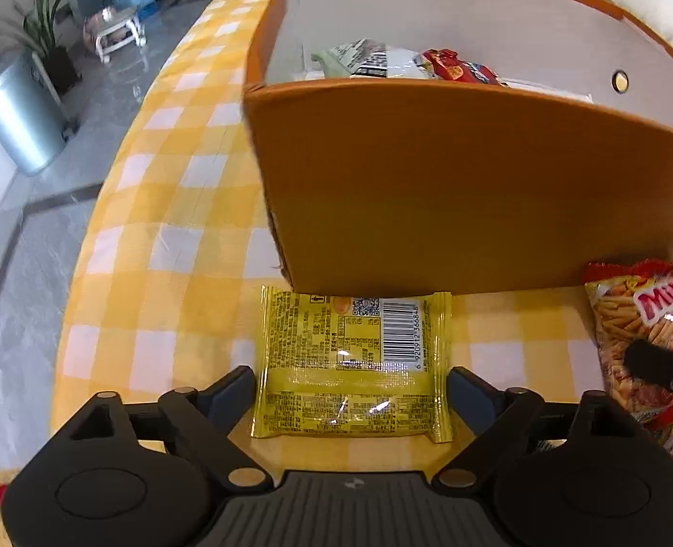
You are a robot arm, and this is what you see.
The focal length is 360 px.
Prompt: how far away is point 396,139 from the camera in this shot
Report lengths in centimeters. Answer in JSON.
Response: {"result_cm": 8.6}

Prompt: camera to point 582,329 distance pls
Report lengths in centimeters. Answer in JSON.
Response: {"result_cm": 16.0}

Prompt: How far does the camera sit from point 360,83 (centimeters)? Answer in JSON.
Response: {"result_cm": 7.2}

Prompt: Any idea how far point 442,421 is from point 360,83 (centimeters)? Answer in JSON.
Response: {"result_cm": 13.1}

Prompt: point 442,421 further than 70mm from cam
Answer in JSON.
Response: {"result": true}

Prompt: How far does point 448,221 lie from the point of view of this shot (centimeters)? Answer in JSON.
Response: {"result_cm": 11.8}

